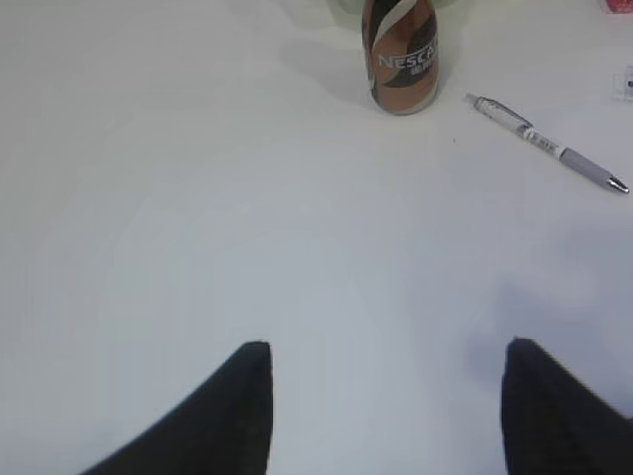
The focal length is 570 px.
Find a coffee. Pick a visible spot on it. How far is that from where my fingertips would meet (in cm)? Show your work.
Where the fingertips would meet: at (386, 382), depth ≈ 12.0 cm
Coffee: at (400, 39), depth ≈ 41.3 cm
Ahead = object depth − fingertip depth = 41.3 − 12.0 = 29.3 cm
Right of the fingertips ≈ 1.5 cm
Down from the fingertips ≈ -16.8 cm
Straight-line distance = √(ahead² + right² + down²) = √(29.3² + 1.5² + (-16.8)²) = 33.8 cm
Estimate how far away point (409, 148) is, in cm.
46.6
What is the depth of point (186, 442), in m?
0.080
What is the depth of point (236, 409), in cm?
9.3
